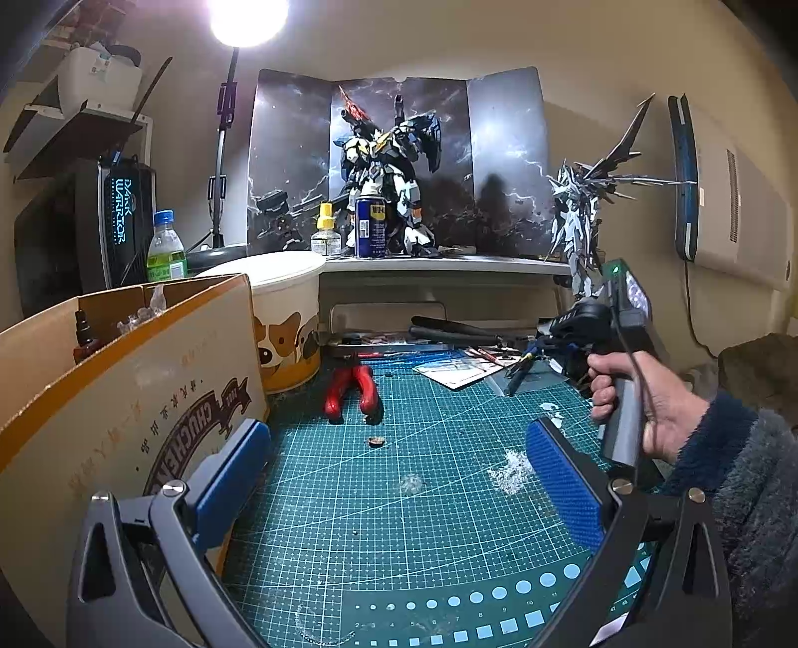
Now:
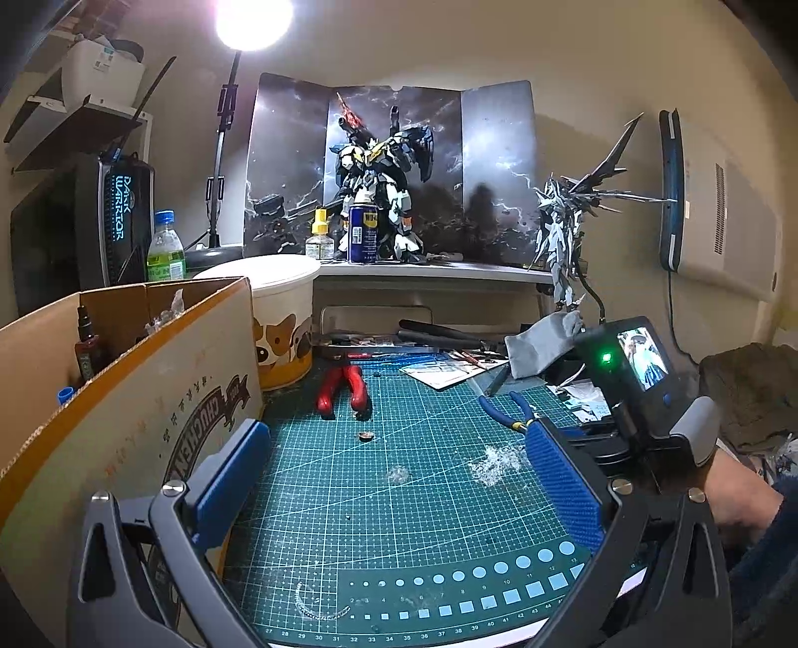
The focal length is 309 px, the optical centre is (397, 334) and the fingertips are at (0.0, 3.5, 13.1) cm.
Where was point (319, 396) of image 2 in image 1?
[326, 399]
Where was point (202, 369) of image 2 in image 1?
[190, 372]
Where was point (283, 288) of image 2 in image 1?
[285, 284]
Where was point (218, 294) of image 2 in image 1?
[210, 291]
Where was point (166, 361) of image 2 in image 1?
[145, 363]
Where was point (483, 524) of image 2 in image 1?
[504, 539]
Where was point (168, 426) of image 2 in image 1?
[147, 436]
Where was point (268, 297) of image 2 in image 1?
[269, 294]
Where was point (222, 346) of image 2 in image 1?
[215, 346]
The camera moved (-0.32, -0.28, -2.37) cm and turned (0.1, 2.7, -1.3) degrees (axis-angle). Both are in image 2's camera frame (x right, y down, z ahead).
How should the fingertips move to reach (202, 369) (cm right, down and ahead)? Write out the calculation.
Same point in image 1: (190, 372)
Lens distortion: too large to triangulate
Depth by eye ~ 16.3 cm
Right of the camera ~ -12.1 cm
Down from the camera ~ 2.2 cm
From the fingertips = (right, down, depth) - fingertips = (-12.1, 2.2, 16.3) - (0.0, 3.5, 13.1) = (-12.1, -1.3, 3.2) cm
Between the fingers? no
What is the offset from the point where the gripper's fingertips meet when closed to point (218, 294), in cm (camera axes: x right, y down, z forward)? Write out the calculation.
Same point in image 1: (210, 291)
Lens distortion: too large to triangulate
Depth by eye ~ 19.2 cm
Right of the camera ~ -12.8 cm
Down from the camera ~ -2.8 cm
From the fingertips = (right, down, depth) - fingertips = (-12.8, -2.8, 19.2) - (0.0, 3.5, 13.1) = (-12.8, -6.3, 6.1) cm
Between the fingers? no
